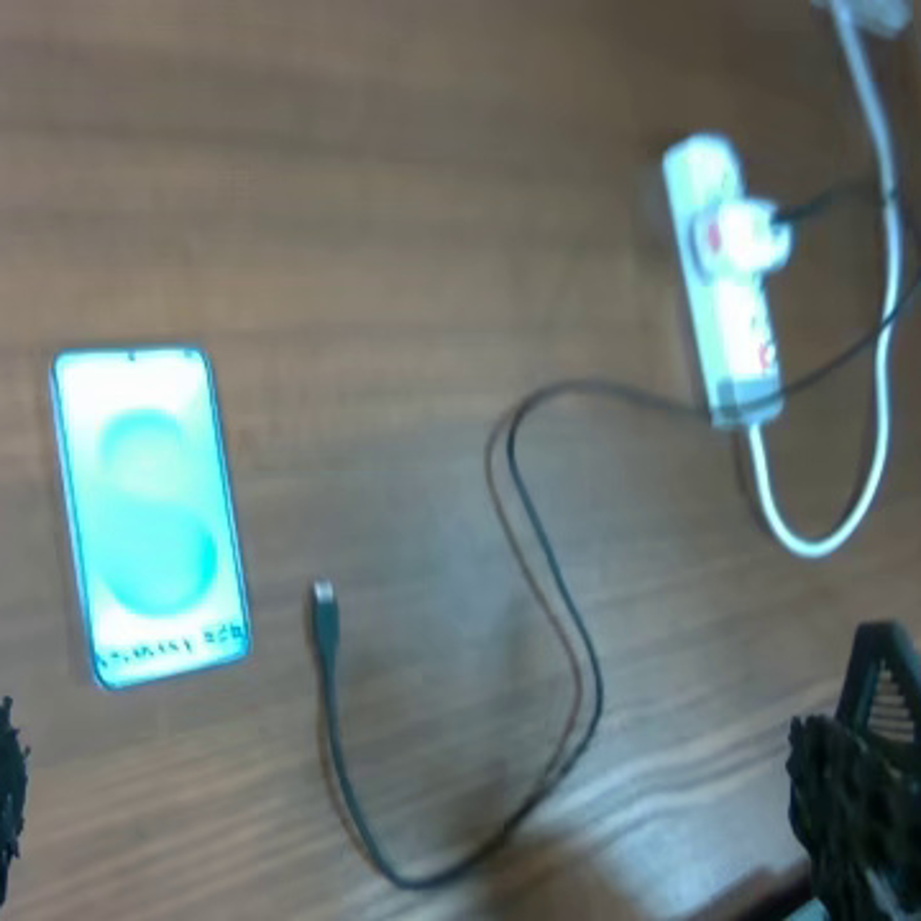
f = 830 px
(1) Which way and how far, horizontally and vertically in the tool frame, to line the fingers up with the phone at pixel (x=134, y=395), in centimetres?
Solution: left by 13; down by 7
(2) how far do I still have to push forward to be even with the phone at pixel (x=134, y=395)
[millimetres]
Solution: 279
